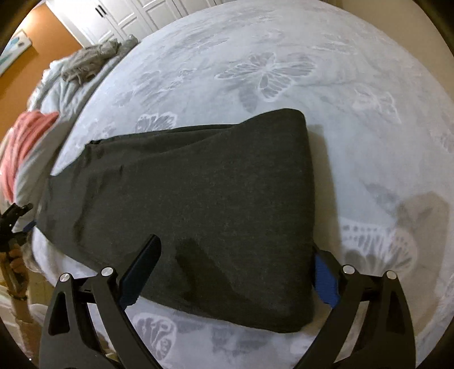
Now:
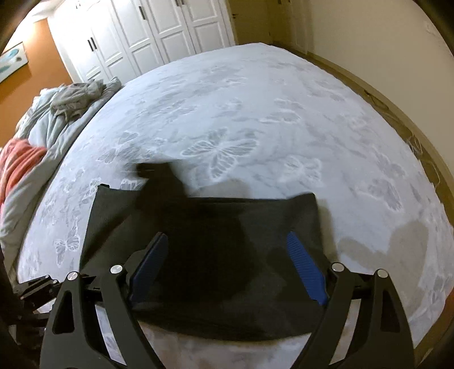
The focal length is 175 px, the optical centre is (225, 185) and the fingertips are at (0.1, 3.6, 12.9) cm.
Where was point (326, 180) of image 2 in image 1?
[403, 117]
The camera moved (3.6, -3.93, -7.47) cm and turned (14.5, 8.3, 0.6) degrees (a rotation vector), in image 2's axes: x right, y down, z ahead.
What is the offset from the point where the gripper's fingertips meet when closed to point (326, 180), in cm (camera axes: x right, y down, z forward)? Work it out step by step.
In image 1: (403, 117)
Lens distortion: too large to triangulate
Depth ≈ 22.3 cm
Right of the camera ≈ 14.6 cm
Down from the camera ≈ -0.6 cm
From the fingertips = (right, down, depth) - fingertips = (14.6, -0.6, 22.3) - (0.1, 3.6, 12.9) = (14.5, -4.2, 9.4) cm
Between the fingers? no
